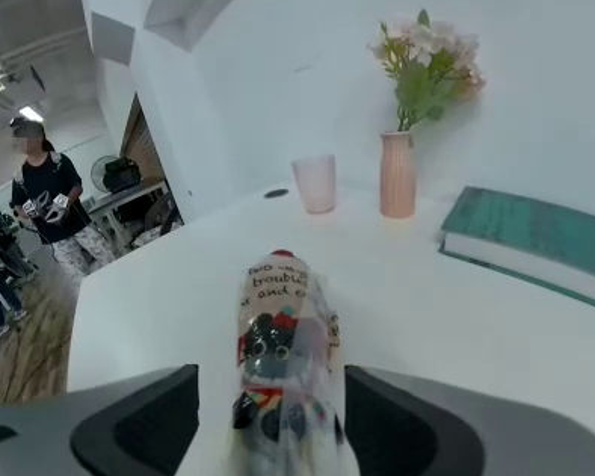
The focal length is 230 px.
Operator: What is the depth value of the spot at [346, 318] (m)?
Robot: 0.207 meters
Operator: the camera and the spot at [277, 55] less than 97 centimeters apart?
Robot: Yes
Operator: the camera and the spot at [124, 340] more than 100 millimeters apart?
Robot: Yes
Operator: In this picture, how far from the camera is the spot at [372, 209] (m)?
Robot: 0.407 meters
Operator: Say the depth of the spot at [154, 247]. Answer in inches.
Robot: 17.4 inches
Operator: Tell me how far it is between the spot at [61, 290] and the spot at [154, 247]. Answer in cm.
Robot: 294.7 centimeters
